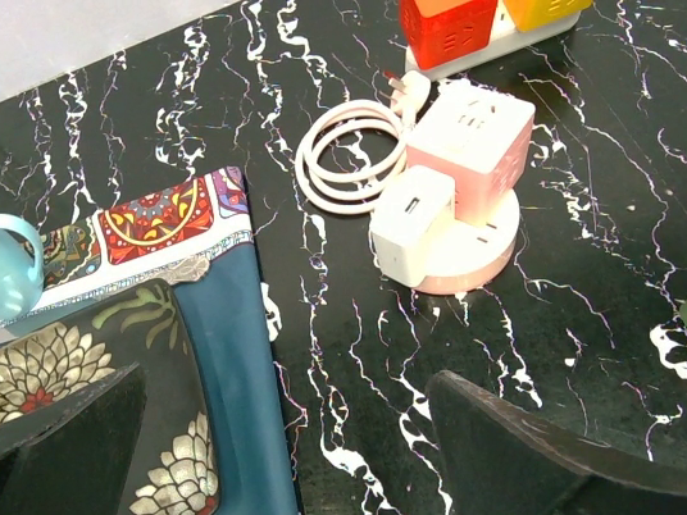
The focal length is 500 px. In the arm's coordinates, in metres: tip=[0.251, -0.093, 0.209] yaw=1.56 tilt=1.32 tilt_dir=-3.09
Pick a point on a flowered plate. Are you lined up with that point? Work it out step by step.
Flowered plate: pixel (132, 327)
Where the gripper would land if lowered straight down: (370, 471)
Offset right in the picture ≈ -0.181 m
Offset up in the picture ≈ 0.115 m
Picture right, in the arm's axes = (cos(yaw), sin(yaw)) = (cos(1.56), sin(1.56)) = (0.011, 1.000)
Picture up, in the arm's axes = (-sin(yaw), cos(yaw)) = (-1.000, 0.011)
Move = offset right * picture right + offset up * picture up = -0.181 * (0.011, 1.000) + 0.115 * (-1.000, 0.011) = (-0.117, -0.180) m
New position = tip + move = (0.251, -0.093) + (-0.117, -0.180) = (0.134, -0.273) m
Length of the move = sqrt((-0.117)^2 + (-0.180)^2) = 0.215 m
Lined up (within 0.02 m)? 0.215 >= 0.02, so no
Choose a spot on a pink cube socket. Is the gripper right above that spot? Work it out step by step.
Pink cube socket: pixel (472, 137)
Where the gripper would land if lowered straight down: (370, 471)
Offset right in the picture ≈ 0.084 m
Offset up in the picture ≈ 0.180 m
Picture right, in the arm's axes = (cos(yaw), sin(yaw)) = (cos(1.56), sin(1.56)) = (0.011, 1.000)
Picture up, in the arm's axes = (-sin(yaw), cos(yaw)) = (-1.000, 0.011)
Move = offset right * picture right + offset up * picture up = 0.084 * (0.011, 1.000) + 0.180 * (-1.000, 0.011) = (-0.179, 0.086) m
New position = tip + move = (0.251, -0.093) + (-0.179, 0.086) = (0.072, -0.007) m
Length of the move = sqrt((-0.179)^2 + 0.086^2) = 0.199 m
Lined up (within 0.02 m)? 0.199 >= 0.02, so no
